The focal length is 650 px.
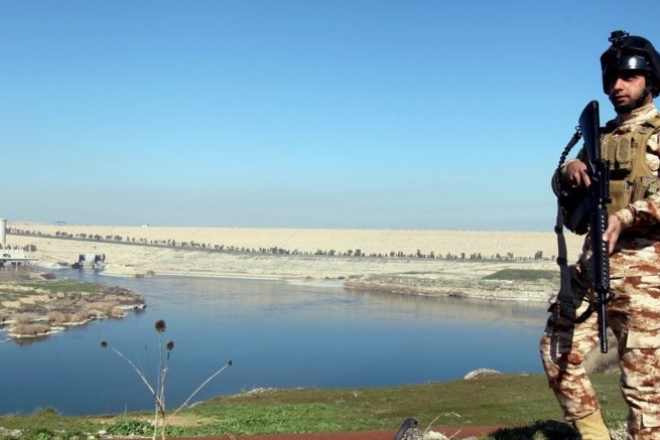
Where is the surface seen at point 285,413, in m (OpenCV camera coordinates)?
(-1.10, 4.82, 15.87)

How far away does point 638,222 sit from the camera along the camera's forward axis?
376 centimetres

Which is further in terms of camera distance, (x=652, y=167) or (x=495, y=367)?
(x=495, y=367)

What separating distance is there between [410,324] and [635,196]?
51.7 m

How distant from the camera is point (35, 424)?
43.0 feet

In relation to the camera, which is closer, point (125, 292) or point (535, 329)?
point (535, 329)

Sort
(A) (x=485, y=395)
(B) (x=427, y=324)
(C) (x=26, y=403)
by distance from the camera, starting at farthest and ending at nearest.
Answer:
1. (B) (x=427, y=324)
2. (C) (x=26, y=403)
3. (A) (x=485, y=395)

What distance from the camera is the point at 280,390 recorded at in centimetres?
2439

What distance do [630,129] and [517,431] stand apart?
2853mm

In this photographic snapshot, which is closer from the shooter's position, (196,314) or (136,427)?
(136,427)

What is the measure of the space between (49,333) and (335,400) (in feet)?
112

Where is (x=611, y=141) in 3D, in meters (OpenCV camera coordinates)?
(1.79, -0.50, 4.09)

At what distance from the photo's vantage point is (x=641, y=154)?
13.1 ft

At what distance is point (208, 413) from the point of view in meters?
16.6

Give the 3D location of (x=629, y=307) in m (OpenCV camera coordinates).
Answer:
(1.82, 0.53, 3.85)

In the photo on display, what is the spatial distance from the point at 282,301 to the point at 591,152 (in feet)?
224

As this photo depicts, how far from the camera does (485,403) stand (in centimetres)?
1569

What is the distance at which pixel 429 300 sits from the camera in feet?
245

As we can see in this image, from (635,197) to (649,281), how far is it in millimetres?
522

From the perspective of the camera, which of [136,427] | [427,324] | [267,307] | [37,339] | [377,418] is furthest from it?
[267,307]

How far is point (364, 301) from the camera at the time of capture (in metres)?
72.9

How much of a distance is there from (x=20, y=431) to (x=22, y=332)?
3982cm

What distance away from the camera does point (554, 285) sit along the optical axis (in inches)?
3100
